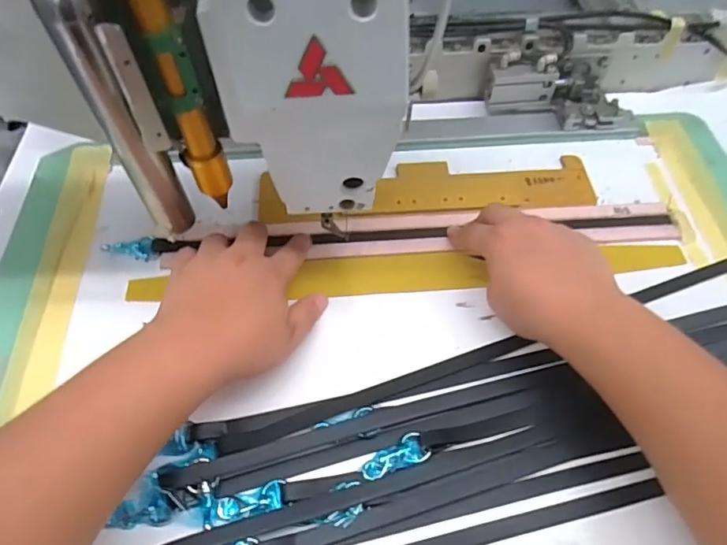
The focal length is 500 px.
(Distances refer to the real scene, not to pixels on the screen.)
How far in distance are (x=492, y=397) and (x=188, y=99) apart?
0.961ft

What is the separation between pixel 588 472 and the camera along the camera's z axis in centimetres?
34.3

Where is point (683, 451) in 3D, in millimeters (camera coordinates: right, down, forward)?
(185, 104, 290)

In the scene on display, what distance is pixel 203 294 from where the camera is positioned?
1.117 feet

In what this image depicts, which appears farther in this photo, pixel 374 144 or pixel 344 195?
pixel 344 195

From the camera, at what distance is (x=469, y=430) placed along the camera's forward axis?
36.1 cm

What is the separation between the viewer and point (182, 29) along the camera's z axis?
276 mm

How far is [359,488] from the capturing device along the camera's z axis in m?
0.339

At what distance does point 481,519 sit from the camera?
1.113 feet

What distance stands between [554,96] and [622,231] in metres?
0.174

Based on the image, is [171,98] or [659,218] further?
[659,218]

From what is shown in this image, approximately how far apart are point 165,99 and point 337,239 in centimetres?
19.3

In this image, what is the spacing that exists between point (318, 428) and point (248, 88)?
0.233 metres

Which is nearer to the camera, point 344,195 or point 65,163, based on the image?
point 344,195

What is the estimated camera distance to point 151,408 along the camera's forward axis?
0.939ft

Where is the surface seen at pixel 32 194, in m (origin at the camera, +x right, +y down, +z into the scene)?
(-0.323, -0.077, 0.488)

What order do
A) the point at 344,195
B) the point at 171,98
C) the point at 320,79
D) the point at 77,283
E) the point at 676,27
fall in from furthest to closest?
1. the point at 676,27
2. the point at 77,283
3. the point at 344,195
4. the point at 171,98
5. the point at 320,79

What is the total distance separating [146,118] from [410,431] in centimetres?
27.3

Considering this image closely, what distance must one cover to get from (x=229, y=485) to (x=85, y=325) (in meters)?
0.188

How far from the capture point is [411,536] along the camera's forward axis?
12.97 inches

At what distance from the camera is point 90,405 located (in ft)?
0.890

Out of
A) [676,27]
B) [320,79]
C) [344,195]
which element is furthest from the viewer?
[676,27]

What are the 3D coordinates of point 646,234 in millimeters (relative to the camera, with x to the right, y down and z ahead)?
(263, -36, 465)
